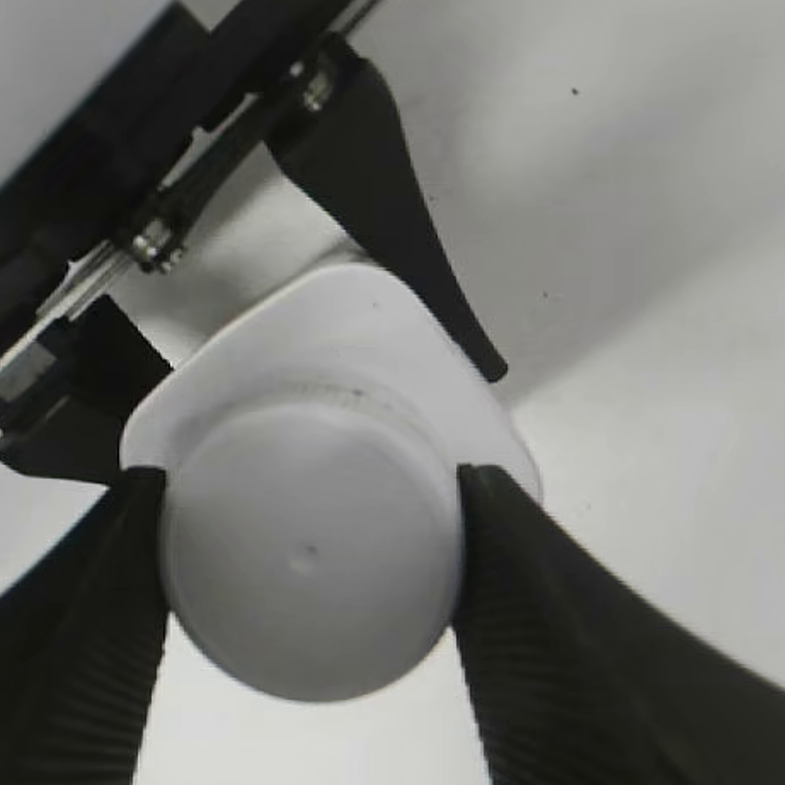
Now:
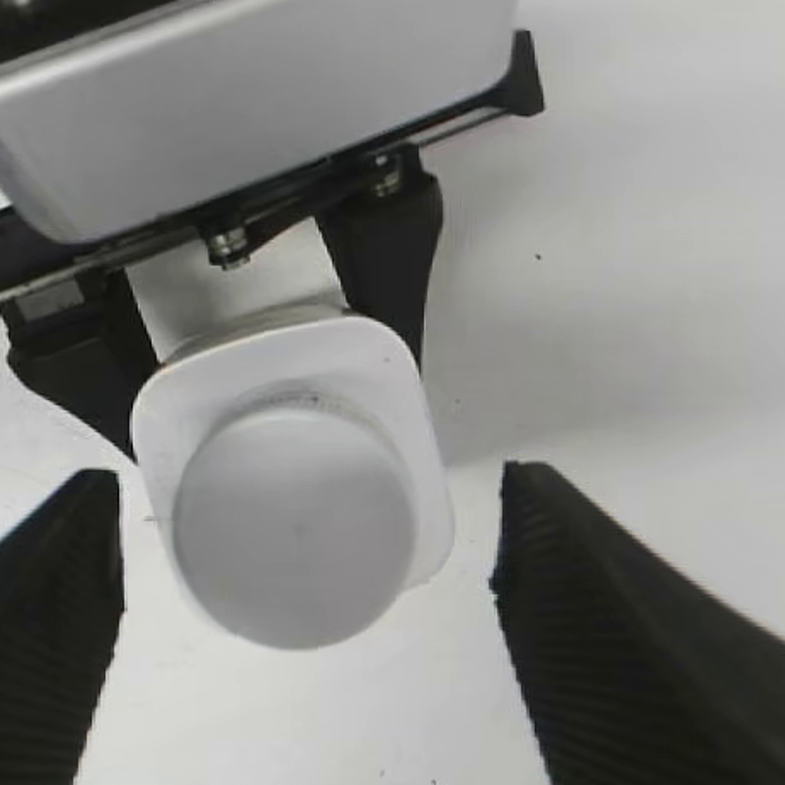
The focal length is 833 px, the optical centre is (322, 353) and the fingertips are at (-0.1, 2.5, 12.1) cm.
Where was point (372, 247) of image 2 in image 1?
[326, 174]
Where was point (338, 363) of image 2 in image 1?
[318, 330]
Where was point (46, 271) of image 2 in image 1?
[15, 338]
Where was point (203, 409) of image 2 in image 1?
[183, 439]
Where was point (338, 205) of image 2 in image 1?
[269, 142]
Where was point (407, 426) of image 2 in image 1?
[423, 376]
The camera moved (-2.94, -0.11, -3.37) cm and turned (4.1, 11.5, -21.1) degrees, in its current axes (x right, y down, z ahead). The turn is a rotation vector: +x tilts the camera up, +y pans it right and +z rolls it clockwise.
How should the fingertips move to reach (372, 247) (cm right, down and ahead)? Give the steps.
Match in image 1: (326, 174)
Lens distortion: small
With the camera's turn undone = (326, 174) rotated by (-4.1, -11.5, 21.1) degrees = (215, 216)
Parallax in x = 215 - 372 = -157 px
Pixels from centre = 215 - 322 = -107 px
Depth = (focal length * move right - pixels from centre * move ahead) / parallax = (833 * (-2.94) - (-107) * (-3.37)) / (-157) = (-2449.02 - 360.59) / (-157) = -2809.61 / (-157) = 17.9 cm
Right of the camera = (x - centre x) * depth / focal length = (372 - 322) * 17.9 / 833 = 1.1 cm
Down from the camera = (y - centre y) * depth / focal length = (247 - 353) * 17.9 / 833 = -2.3 cm
From the fingertips = (right, down, depth) - fingertips = (1.1, -2.3, 17.9) - (-0.1, 2.5, 12.1) = (1.2, -4.8, 5.8) cm
Is that point where the fingertips would close? no
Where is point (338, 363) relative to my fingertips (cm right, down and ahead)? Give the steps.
Match in image 1: (318, 330)
Lens distortion: small
With the camera's turn undone = (318, 330) rotated by (-4.1, -11.5, 21.1) degrees = (150, 358)
Parallax in x = 150 - 338 = -188 px
Pixels from centre = 150 - 322 = -172 px
Depth = (focal length * move right - pixels from centre * move ahead) / parallax = (833 * (-2.94) - (-172) * (-3.37)) / (-188) = (-2449.02 - 579.64) / (-188) = -3028.66 / (-188) = 16.1 cm
Right of the camera = (x - centre x) * depth / focal length = (338 - 322) * 16.1 / 833 = 0.3 cm
Down from the camera = (y - centre y) * depth / focal length = (363 - 353) * 16.1 / 833 = 0.2 cm
From the fingertips = (right, down, depth) - fingertips = (0.3, 0.2, 16.1) - (-0.1, 2.5, 12.1) = (0.4, -2.3, 4.0) cm
Is that point where the fingertips would close? no
